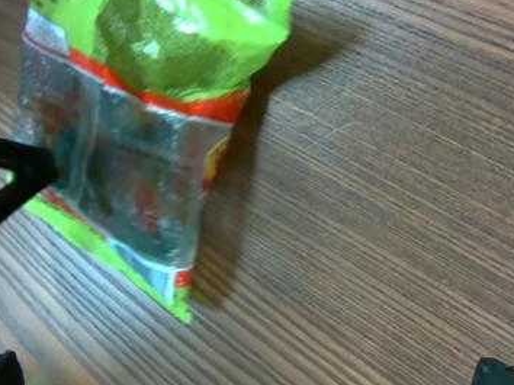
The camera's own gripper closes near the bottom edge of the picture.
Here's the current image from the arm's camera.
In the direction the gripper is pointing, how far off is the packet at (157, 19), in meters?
0.119
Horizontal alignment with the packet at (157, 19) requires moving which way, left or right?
left
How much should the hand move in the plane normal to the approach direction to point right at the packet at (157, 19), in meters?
left: 0.034 / up: 0.062
